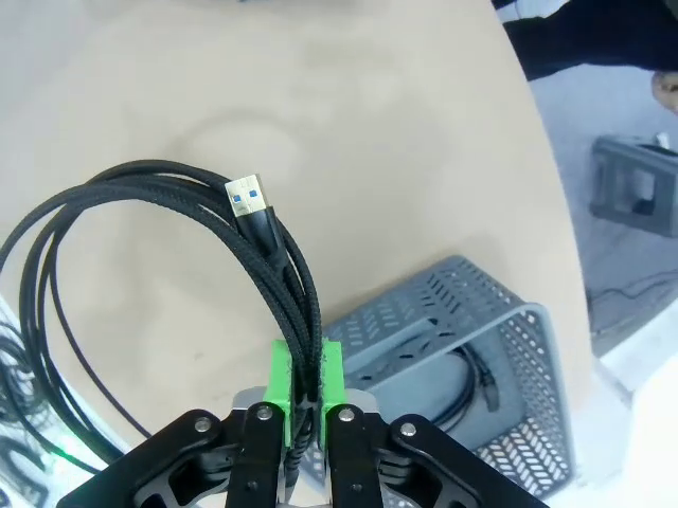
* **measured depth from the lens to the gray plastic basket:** 277 millimetres
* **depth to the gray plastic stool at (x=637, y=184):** 1182 millimetres
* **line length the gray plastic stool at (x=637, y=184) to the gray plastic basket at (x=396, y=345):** 1500 millimetres
